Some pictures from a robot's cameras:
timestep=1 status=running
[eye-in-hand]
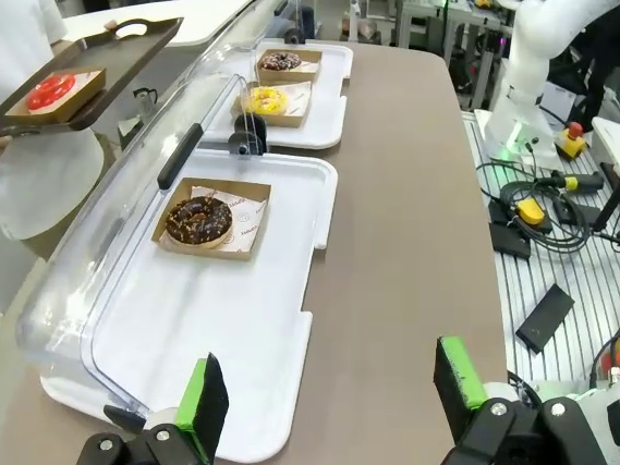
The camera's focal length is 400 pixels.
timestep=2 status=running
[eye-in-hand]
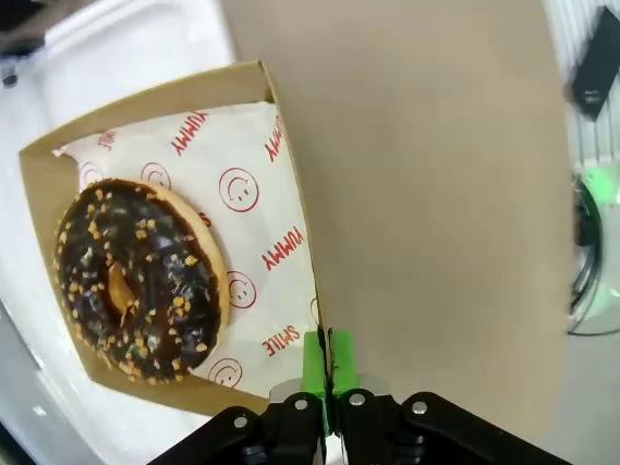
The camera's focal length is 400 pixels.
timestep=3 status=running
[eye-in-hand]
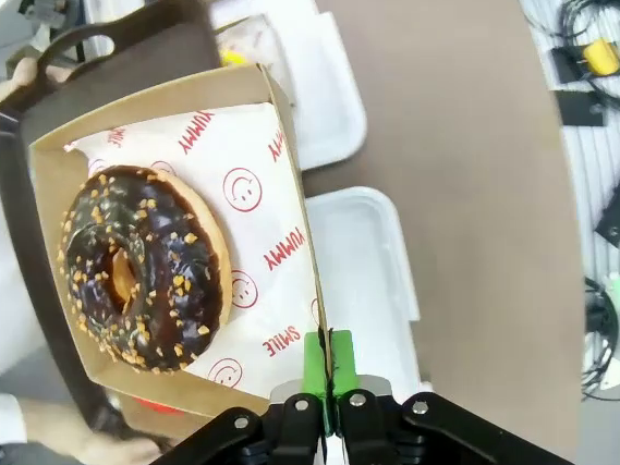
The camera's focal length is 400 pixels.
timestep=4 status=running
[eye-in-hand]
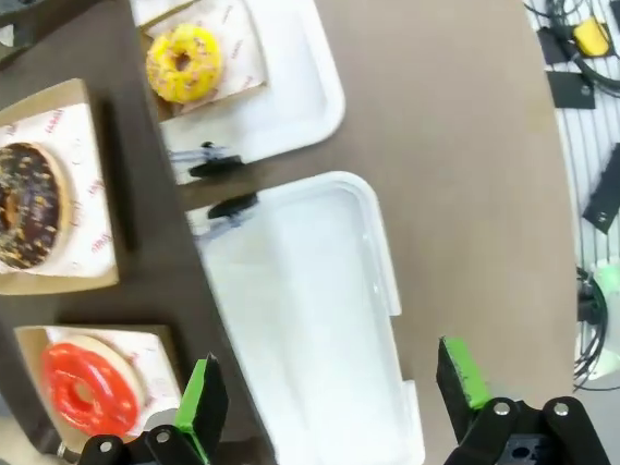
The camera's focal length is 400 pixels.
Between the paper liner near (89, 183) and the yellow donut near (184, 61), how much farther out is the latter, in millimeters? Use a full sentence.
From the viewpoint, the yellow donut near (184, 61) is farther than the paper liner near (89, 183) by approximately 190 mm.
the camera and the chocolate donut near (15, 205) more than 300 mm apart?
nope
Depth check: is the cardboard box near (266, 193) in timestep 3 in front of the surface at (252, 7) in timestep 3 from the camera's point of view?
yep
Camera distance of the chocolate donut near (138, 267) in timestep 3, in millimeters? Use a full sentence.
The distance from the camera to the chocolate donut near (138, 267) in timestep 3 is 143 mm.
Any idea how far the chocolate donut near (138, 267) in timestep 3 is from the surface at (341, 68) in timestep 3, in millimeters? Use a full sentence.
The segment joining the chocolate donut near (138, 267) in timestep 3 and the surface at (341, 68) in timestep 3 has a length of 379 mm.
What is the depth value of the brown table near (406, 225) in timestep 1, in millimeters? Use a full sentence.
The brown table near (406, 225) in timestep 1 appears at a camera distance of 572 mm.
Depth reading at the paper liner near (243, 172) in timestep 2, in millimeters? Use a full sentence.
Seen from the camera, the paper liner near (243, 172) in timestep 2 lies at a depth of 148 mm.
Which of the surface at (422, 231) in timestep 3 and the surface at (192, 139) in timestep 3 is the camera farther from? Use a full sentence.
Between the surface at (422, 231) in timestep 3 and the surface at (192, 139) in timestep 3, the one lying at greater depth is the surface at (422, 231) in timestep 3.
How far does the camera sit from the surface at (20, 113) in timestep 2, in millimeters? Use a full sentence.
From where the picture was taken, the surface at (20, 113) in timestep 2 is about 250 mm away.
